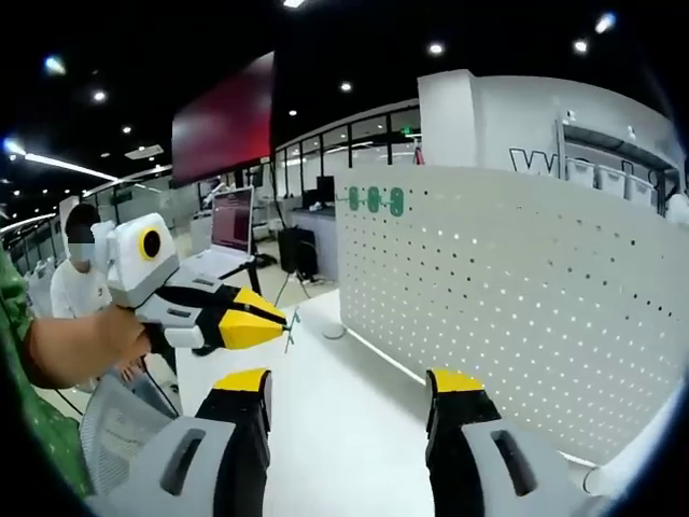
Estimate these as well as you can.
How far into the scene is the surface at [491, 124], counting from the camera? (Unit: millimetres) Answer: 1843 millimetres
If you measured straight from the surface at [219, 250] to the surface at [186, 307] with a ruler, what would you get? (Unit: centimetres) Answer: 80.9 centimetres
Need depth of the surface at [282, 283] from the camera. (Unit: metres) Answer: 2.695 metres
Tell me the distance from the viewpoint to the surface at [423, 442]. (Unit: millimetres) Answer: 258 millimetres
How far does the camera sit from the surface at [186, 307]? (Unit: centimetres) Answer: 14.9 centimetres
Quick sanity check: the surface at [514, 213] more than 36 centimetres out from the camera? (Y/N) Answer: N
